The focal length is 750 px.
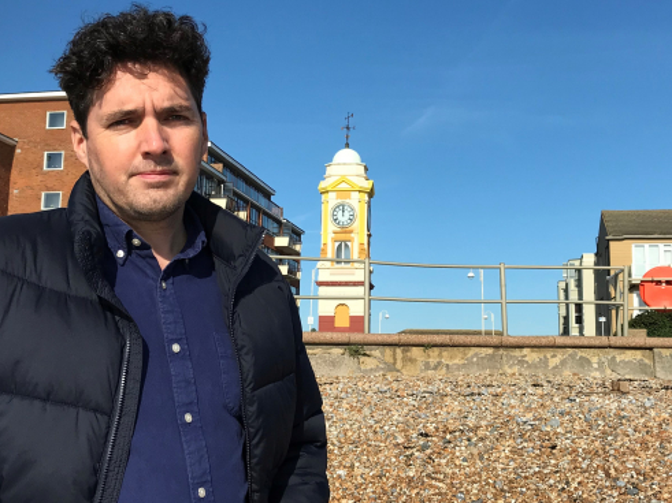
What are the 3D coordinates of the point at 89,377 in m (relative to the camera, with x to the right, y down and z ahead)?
(-0.51, 0.26, 1.59)

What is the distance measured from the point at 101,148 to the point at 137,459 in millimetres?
734

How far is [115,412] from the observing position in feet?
5.28

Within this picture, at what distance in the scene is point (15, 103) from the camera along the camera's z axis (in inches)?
2019

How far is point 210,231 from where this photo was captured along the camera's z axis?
2.03m

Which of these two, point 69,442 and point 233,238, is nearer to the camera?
point 69,442

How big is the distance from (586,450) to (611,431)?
537 mm

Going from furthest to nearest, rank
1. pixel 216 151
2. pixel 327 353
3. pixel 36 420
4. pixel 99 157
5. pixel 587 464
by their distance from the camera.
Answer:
pixel 216 151, pixel 327 353, pixel 587 464, pixel 99 157, pixel 36 420

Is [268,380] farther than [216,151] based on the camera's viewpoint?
No

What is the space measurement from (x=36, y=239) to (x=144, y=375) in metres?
0.39

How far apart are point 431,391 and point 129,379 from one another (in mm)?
7201

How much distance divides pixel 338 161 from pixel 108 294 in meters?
49.2

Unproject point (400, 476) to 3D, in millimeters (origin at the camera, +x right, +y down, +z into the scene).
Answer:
(501, 1741, 5861)

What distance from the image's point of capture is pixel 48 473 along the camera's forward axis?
153 cm

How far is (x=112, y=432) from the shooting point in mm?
1598

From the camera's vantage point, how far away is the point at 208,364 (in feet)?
5.84

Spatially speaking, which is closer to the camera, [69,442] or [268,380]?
[69,442]

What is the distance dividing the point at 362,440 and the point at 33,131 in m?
49.4

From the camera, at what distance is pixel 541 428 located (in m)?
6.72

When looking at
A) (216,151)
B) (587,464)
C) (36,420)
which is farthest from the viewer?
(216,151)

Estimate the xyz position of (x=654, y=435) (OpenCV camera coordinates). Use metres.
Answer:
(2.74, 1.58, 6.41)

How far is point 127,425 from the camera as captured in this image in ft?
5.29

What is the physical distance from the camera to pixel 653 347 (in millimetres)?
10851
